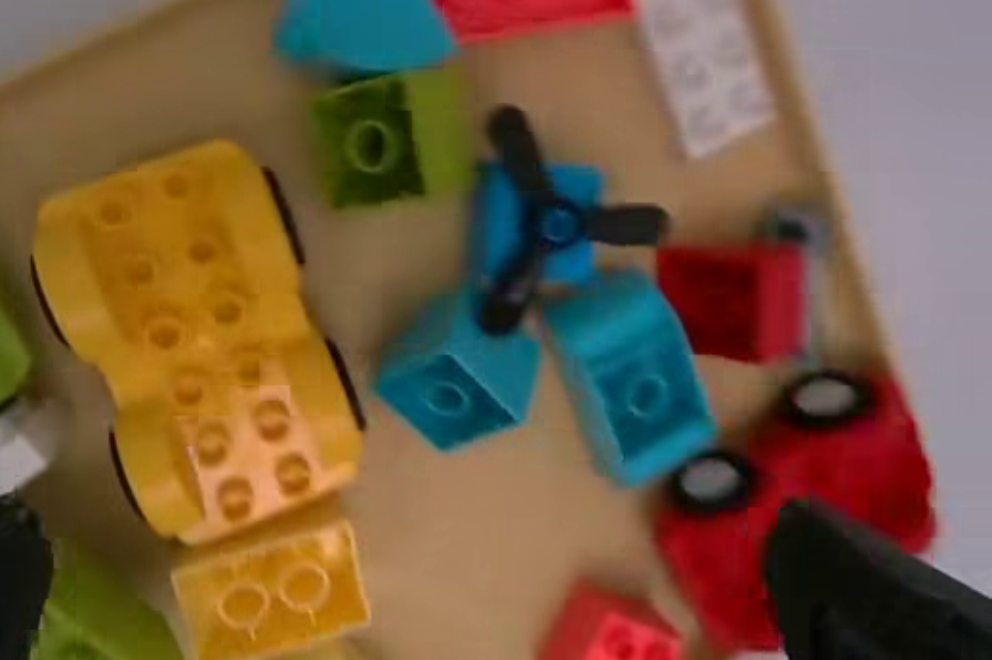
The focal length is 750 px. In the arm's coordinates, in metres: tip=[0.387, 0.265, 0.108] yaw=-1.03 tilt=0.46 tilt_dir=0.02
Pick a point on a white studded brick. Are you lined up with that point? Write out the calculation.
White studded brick: at (704, 35)
Where the gripper would land: (309, 384)
Offset right in the image ~ 0.121 m
Offset up in the image ~ 0.097 m
Image right, in the arm's axes = (cos(yaw), sin(yaw)) = (cos(-1.03), sin(-1.03)) = (0.515, -0.857)
Image up, in the arm's axes = (-sin(yaw), cos(yaw)) = (0.857, 0.515)
Move = offset right * image right + offset up * image up = 0.121 * (0.515, -0.857) + 0.097 * (0.857, 0.515) = (0.145, -0.054) m
Goal = tip + move = (0.387, 0.265) + (0.145, -0.054) = (0.532, 0.211) m
Distance to move = sqrt(0.145**2 + (-0.054)**2) = 0.155 m
Lined up (within 0.02 m)? 0.155 >= 0.02, so no
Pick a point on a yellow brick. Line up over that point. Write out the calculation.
Yellow brick: at (271, 603)
Where the gripper would land: (309, 384)
Offset right in the image ~ -0.010 m
Offset up in the image ~ -0.062 m
Image right, in the arm's axes = (cos(yaw), sin(yaw)) = (cos(-1.03), sin(-1.03)) = (0.515, -0.857)
Image up, in the arm's axes = (-sin(yaw), cos(yaw)) = (0.857, 0.515)
Move = offset right * image right + offset up * image up = -0.010 * (0.515, -0.857) + (-0.062) * (0.857, 0.515) = (-0.058, -0.023) m
Goal = tip + move = (0.387, 0.265) + (-0.058, -0.023) = (0.329, 0.242) m
Distance to move = sqrt((-0.058)**2 + (-0.023)**2) = 0.062 m
Lined up before the move (within 0.02 m)? 0.062 >= 0.02, so no
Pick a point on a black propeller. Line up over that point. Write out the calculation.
Black propeller: at (533, 231)
Where the gripper would land: (309, 384)
Offset right in the image ~ 0.060 m
Offset up in the image ~ 0.038 m
Image right, in the arm's axes = (cos(yaw), sin(yaw)) = (cos(-1.03), sin(-1.03)) = (0.515, -0.857)
Image up, in the arm's axes = (-sin(yaw), cos(yaw)) = (0.857, 0.515)
Move = offset right * image right + offset up * image up = 0.060 * (0.515, -0.857) + 0.038 * (0.857, 0.515) = (0.063, -0.032) m
Goal = tip + move = (0.387, 0.265) + (0.063, -0.032) = (0.450, 0.233) m
Distance to move = sqrt(0.063**2 + (-0.032)**2) = 0.071 m
Lined up before the move (within 0.02 m)? 0.071 >= 0.02, so no
